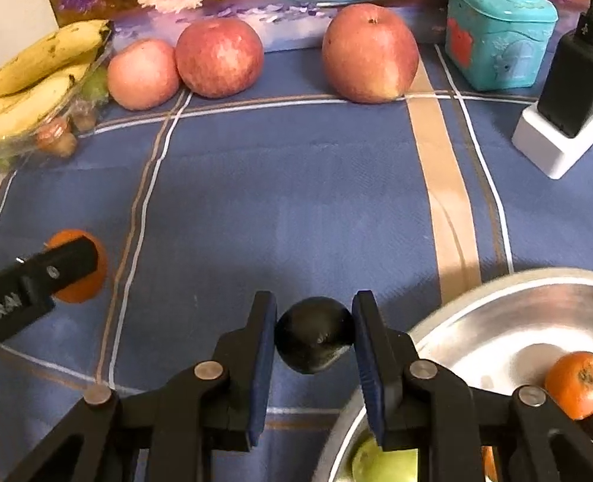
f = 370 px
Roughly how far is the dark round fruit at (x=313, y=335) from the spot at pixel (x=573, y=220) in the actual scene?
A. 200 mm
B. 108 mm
A
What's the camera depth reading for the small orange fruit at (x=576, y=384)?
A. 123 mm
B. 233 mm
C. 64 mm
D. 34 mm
A
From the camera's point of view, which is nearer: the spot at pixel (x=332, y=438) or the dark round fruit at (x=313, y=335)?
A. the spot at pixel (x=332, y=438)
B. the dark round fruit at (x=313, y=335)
B
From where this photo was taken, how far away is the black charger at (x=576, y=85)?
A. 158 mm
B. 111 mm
A
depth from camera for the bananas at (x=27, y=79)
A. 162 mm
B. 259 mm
B
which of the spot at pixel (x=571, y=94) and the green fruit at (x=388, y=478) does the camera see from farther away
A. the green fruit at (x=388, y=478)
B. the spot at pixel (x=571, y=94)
B
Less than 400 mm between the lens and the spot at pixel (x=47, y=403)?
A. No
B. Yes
B
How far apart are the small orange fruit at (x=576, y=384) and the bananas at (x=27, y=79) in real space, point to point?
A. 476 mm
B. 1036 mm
A
